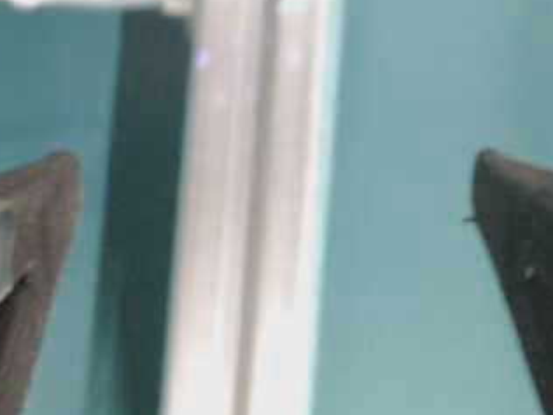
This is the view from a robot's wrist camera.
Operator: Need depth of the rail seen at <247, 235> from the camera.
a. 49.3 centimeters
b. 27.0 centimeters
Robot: b
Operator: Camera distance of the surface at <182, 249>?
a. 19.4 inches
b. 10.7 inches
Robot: b
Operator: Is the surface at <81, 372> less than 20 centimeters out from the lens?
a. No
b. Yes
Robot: a
